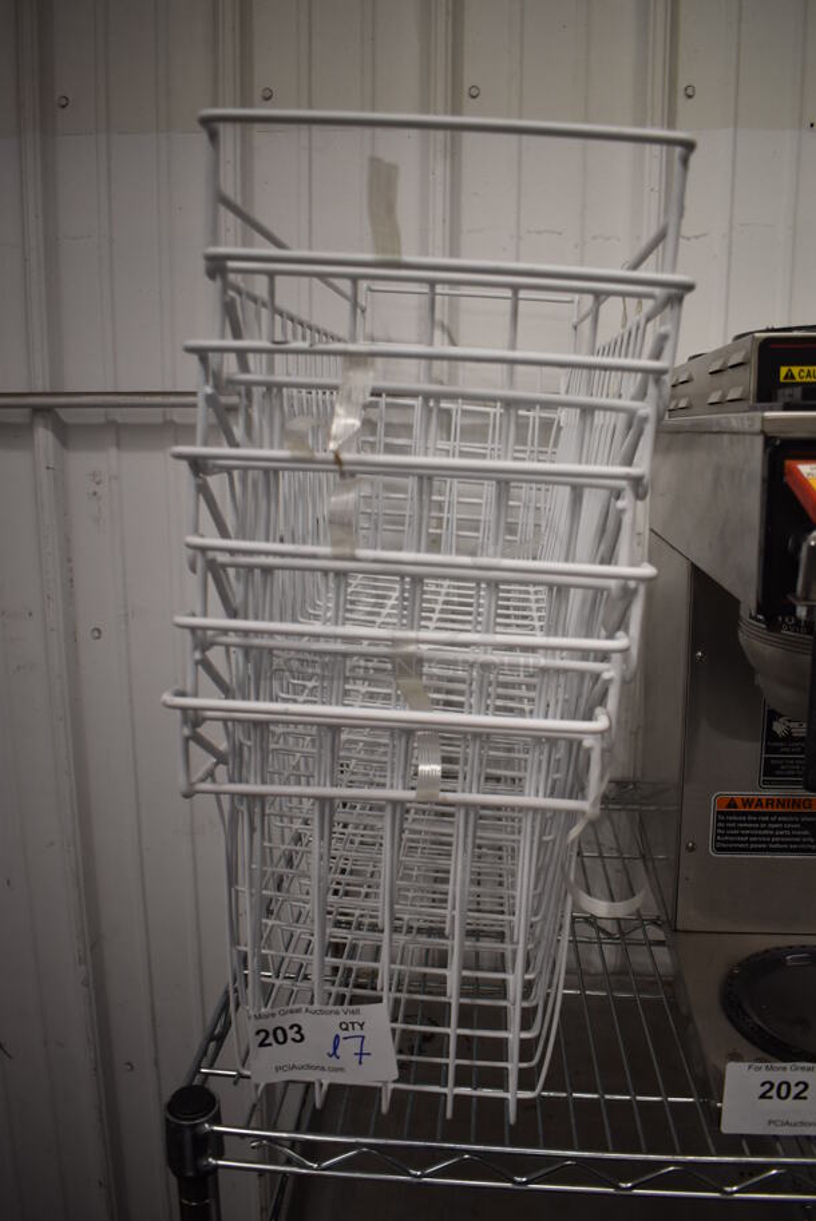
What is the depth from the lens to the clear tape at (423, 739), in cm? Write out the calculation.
Opposite edges: (405, 651), (433, 800)
Actual size parallel to the image plane ≈ 8.9 cm
Apparent size = √((433 - 405)² + (800 - 651)²) = 152 px
Focal length ≈ 920 px
Distance = focal length · actual size / apparent size = 920 · 8.9 / 152 = 53.9 cm
